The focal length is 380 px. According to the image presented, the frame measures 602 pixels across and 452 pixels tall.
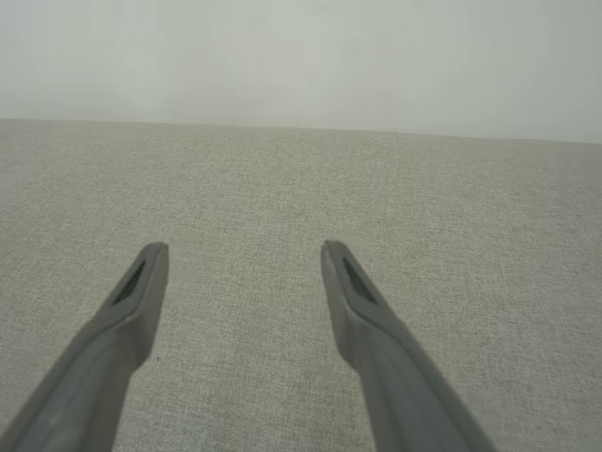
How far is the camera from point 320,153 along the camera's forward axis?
362 mm

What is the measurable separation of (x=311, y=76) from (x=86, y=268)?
0.387 metres

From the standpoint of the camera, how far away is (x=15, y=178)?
321 mm

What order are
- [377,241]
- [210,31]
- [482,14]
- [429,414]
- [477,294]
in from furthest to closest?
[210,31]
[482,14]
[377,241]
[477,294]
[429,414]

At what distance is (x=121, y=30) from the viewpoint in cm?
49.5

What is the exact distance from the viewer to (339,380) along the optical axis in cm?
19.8

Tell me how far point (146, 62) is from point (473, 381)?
21.51 inches

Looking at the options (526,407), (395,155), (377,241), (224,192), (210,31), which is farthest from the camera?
(210,31)

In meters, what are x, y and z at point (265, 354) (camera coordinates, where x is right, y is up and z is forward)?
(-0.019, -0.069, 0.206)

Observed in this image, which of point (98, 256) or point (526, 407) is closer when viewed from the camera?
point (526, 407)

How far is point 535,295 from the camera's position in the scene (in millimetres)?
240

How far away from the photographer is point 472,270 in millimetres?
253

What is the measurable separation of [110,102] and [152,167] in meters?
0.324

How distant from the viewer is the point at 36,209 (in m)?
0.287

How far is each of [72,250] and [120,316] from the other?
0.218 metres

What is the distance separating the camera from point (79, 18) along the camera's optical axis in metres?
0.490

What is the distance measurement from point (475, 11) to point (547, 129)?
18.6 centimetres

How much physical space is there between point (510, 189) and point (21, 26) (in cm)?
67.1

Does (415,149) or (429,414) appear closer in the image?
(429,414)

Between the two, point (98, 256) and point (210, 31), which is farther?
point (210, 31)

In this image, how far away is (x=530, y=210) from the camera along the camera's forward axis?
30.0 centimetres

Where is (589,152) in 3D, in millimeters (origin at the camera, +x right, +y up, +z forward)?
(270, 70, 382)

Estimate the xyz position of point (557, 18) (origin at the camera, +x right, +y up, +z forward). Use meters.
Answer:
(0.283, 0.229, 0.434)
